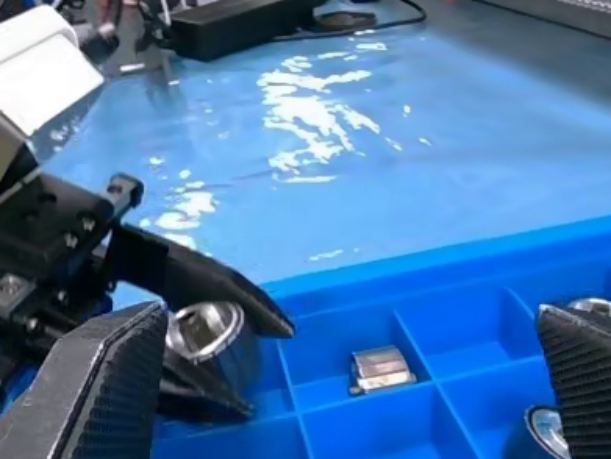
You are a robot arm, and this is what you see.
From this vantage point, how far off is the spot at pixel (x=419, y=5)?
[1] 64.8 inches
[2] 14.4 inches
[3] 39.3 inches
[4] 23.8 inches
3
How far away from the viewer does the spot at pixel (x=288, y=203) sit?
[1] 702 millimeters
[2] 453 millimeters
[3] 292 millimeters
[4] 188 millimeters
2
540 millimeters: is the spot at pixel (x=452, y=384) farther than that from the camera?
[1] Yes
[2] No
2
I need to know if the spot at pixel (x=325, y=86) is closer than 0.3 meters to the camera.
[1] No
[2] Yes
1
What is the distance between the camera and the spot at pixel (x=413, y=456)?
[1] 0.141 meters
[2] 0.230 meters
2
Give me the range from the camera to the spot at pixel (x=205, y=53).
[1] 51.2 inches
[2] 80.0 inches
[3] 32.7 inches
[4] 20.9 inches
3
